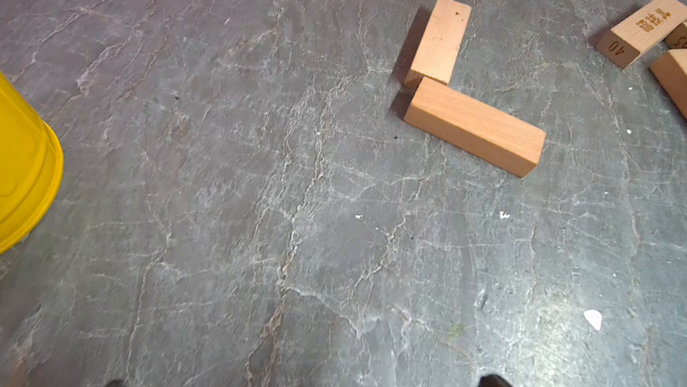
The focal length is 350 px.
- How long is the block @ (449, 114) in actual size? (in cm)
- 7.6 cm
- What's the block @ (449, 114)'s width? (in cm)
- 2.8 cm
